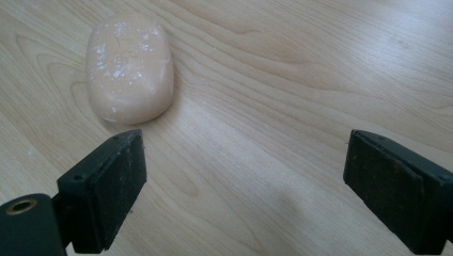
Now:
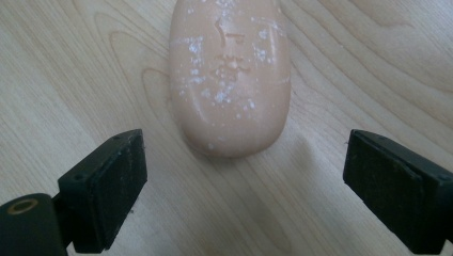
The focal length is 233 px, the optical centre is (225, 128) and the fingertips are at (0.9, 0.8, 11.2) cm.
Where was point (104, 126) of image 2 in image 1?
[37, 125]
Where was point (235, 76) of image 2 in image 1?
[127, 61]
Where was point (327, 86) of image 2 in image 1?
[208, 72]
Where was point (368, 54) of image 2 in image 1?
[233, 50]
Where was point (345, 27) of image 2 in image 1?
[215, 37]
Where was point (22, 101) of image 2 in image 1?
out of view
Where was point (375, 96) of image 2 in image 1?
[244, 72]
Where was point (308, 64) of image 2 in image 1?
[193, 61]
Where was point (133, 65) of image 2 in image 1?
[64, 81]
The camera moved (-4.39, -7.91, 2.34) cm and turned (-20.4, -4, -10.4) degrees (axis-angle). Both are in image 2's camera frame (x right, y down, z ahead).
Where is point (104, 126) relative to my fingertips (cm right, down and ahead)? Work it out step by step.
Same point in image 1: (37, 125)
Lens distortion: small
With the camera's turn undone = (37, 125) rotated by (20.4, 4, 10.4) degrees = (57, 6)
Shift in y = 6 - 126 = -120 px
Pixels from centre = 6 - 128 = -122 px
Depth = (focal length · move down - pixels from centre · move ahead) / shift = (233 · (-7.91) - (-122) · 2.34) / (-120) = (-1843.03 - (-285.48)) / (-120) = -1557.55 / (-120) = 13.0 cm
Right of the camera = (x - centre x) · depth / focal length = (104 - 225) · 13.0 / 233 = -6.8 cm
Down from the camera = (y - centre y) · depth / focal length = (126 - 128) · 13.0 / 233 = -0.1 cm
From the fingertips = (right, down, depth) - fingertips = (-6.8, -0.1, 13.0) - (0.9, 0.8, 11.2) = (-7.7, -0.9, 1.8) cm
Is that point where the fingertips would close? no
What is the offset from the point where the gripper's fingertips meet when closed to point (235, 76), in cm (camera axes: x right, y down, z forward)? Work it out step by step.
Same point in image 1: (127, 61)
Lens distortion: small
With the camera's turn undone = (127, 61) rotated by (20.4, 4, 10.4) degrees = (152, -60)
Shift in y = -60 - 76 = -136 px
Pixels from centre = -60 - 128 = -188 px
Depth = (focal length · move down - pixels from centre · move ahead) / shift = (233 · (-7.91) - (-188) · 2.34) / (-136) = (-1843.03 - (-439.92)) / (-136) = -1403.11 / (-136) = 10.3 cm
Right of the camera = (x - centre x) · depth / focal length = (235 - 225) · 10.3 / 233 = 0.4 cm
Down from the camera = (y - centre y) · depth / focal length = (76 - 128) · 10.3 / 233 = -2.3 cm
From the fingertips = (right, down, depth) - fingertips = (0.4, -2.3, 10.3) - (0.9, 0.8, 11.2) = (-0.5, -3.1, -0.9) cm
Is that point where the fingertips would close? no
